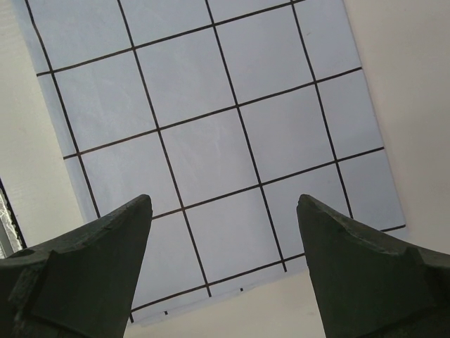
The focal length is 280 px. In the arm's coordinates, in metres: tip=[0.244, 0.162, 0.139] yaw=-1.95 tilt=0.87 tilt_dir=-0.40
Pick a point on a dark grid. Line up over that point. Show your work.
Dark grid: pixel (52, 72)
Spot straight below the gripper: (221, 182)
Error right in the image ≈ -0.166 m
Error up in the image ≈ 0.109 m
Image right, in the arm's axes = (cos(yaw), sin(yaw)) = (cos(-1.95), sin(-1.95)) = (-0.370, -0.929)
Image up, in the arm's axes = (-sin(yaw), cos(yaw)) = (0.929, -0.370)
Move = error right * image right + error up * image up = -0.166 * (-0.370, -0.929) + 0.109 * (0.929, -0.370) = (0.163, 0.114) m
Target = tip + move = (0.244, 0.162) + (0.163, 0.114) = (0.407, 0.276) m
Distance to move = sqrt(0.163^2 + 0.114^2) = 0.199 m
Lined up already (within 0.02 m)? 0.199 >= 0.02, so no
